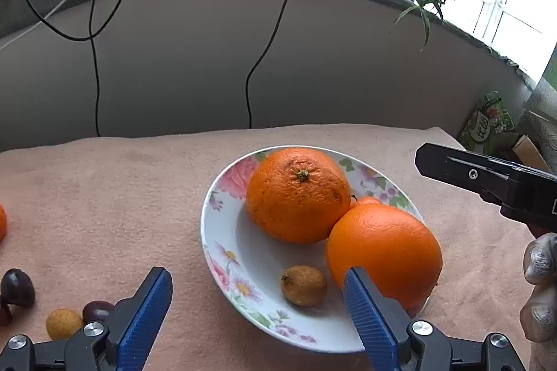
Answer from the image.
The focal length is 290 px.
true width of the small tan fruit = 3.0 centimetres
estimated depth of the small tan fruit = 16.8 centimetres
